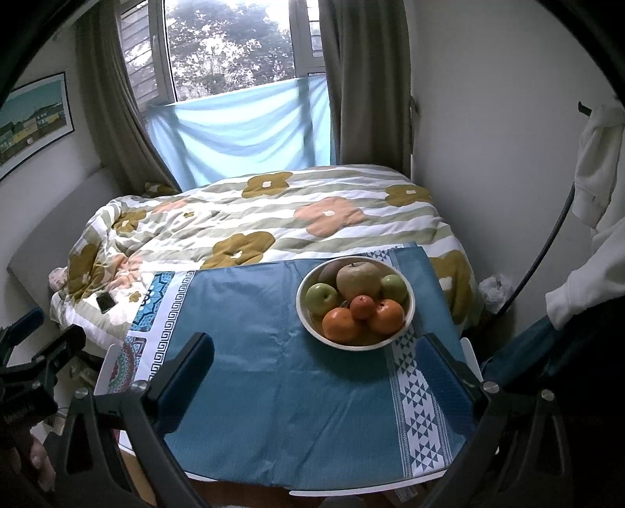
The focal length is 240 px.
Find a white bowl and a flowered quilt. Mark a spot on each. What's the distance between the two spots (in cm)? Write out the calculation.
White bowl: at (309, 321), depth ≈ 37.3 cm
Flowered quilt: at (328, 210), depth ≈ 99.8 cm
Difference across the image ≈ 33.2 cm
Depth difference = 99.8 − 37.3 = 62.5 cm
Straight-line distance = √(difference across the image² + depth difference²) = √(33.2² + 62.5²) = 70.8 cm
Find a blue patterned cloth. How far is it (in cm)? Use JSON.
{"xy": [289, 410], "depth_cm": 29.5}
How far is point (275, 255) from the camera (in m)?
0.826
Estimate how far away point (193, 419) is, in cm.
28.1
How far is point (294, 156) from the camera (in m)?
1.560
